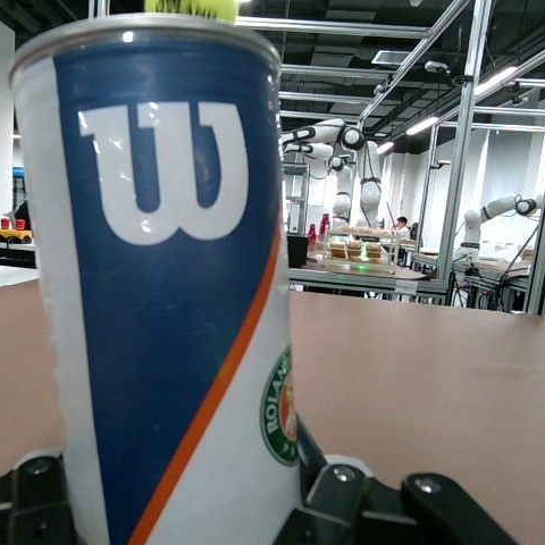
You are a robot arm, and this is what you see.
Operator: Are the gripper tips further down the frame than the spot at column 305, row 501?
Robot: no
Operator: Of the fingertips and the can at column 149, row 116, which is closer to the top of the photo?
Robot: the can at column 149, row 116
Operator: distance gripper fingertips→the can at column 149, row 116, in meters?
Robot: 0.121
